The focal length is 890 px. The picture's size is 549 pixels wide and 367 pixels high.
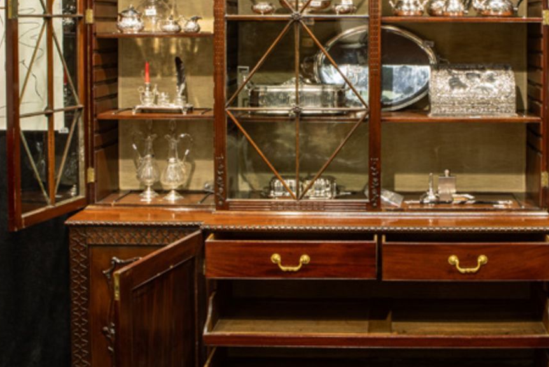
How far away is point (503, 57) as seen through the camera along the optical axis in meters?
3.68

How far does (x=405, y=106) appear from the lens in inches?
143

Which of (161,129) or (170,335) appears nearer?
(170,335)

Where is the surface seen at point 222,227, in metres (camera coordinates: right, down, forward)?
(-0.18, 0.16, 3.35)

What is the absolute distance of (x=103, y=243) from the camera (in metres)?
3.47

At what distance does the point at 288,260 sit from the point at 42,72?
116 cm

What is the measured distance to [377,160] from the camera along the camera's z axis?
344cm

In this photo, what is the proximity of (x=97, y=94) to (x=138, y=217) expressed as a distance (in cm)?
60

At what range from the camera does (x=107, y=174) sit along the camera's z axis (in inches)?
154

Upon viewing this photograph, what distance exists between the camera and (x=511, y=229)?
10.5 ft

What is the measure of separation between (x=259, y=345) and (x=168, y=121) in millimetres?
1185

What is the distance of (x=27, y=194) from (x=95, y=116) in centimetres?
49

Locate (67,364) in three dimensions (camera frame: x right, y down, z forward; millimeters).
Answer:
(-900, 791, 4145)

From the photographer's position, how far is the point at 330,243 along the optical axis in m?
3.25

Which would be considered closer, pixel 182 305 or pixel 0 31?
pixel 182 305

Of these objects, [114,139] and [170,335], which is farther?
[114,139]

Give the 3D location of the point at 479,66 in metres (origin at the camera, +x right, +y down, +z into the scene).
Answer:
(0.83, -0.47, 3.51)

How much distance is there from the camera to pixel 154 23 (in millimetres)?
3782

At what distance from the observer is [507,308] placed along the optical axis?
135 inches

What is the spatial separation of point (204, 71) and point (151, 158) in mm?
442

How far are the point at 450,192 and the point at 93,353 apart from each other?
150 centimetres
